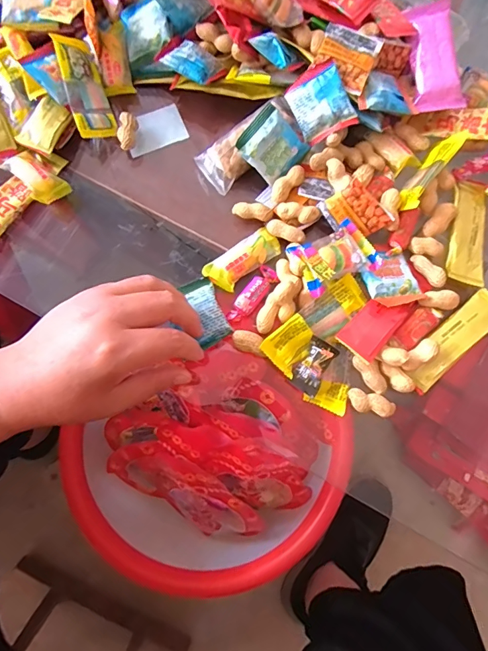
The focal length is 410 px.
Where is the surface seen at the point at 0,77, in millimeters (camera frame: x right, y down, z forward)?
(-230, -235, 374)

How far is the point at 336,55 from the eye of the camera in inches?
12.98

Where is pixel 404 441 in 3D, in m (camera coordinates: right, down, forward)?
(0.293, 0.209, 0.756)

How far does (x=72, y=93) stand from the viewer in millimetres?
363

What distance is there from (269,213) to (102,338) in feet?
0.593

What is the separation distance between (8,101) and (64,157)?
2.69 inches

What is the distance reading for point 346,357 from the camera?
34.1 cm

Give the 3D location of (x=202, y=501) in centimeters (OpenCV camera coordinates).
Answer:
(-5.2, 22.2, 53.8)

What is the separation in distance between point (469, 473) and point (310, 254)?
23.83 inches

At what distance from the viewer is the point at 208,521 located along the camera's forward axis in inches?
22.29

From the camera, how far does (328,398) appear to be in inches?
13.35

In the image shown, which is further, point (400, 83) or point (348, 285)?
point (400, 83)

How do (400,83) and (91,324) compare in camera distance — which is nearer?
(91,324)

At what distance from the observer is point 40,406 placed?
0.274 metres

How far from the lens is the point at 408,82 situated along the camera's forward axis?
0.372m

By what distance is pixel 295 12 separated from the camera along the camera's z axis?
0.333 meters

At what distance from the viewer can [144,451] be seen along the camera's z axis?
536 millimetres

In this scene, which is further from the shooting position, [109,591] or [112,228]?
[109,591]

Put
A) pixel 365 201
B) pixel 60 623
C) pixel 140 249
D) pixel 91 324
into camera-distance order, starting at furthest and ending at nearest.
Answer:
pixel 60 623, pixel 140 249, pixel 365 201, pixel 91 324

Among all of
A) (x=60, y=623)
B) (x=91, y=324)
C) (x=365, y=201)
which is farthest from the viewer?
(x=60, y=623)

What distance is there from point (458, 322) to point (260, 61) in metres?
0.299

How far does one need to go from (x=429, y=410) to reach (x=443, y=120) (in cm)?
51.6

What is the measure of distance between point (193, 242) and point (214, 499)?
1.075 ft
